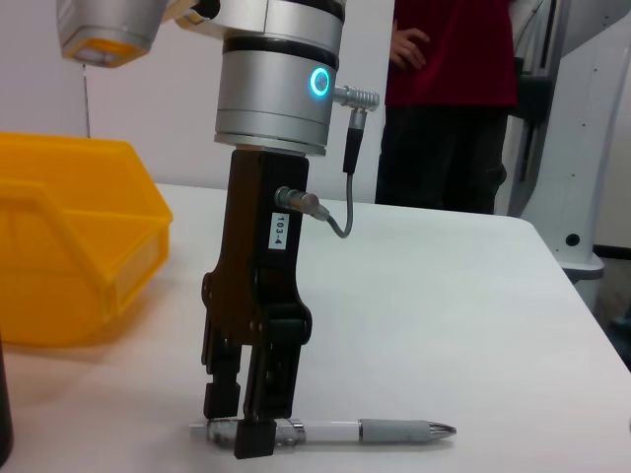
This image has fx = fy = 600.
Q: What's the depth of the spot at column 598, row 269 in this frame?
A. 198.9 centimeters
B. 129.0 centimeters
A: A
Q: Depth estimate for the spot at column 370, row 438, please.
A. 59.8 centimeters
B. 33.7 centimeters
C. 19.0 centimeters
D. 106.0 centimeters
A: B
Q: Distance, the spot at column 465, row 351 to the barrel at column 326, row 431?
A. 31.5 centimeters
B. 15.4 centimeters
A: B
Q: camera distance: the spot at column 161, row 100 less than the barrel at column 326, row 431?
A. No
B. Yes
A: A
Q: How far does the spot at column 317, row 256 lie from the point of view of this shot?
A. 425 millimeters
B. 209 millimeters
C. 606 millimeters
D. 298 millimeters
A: C
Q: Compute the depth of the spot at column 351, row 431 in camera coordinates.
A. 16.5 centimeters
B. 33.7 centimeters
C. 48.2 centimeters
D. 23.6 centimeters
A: B
